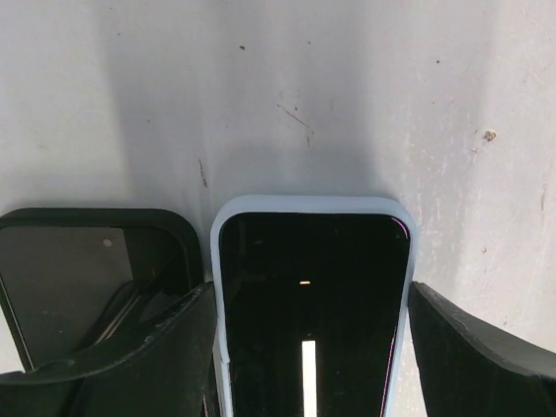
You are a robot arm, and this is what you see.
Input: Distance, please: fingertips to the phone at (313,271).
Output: 0.006 m
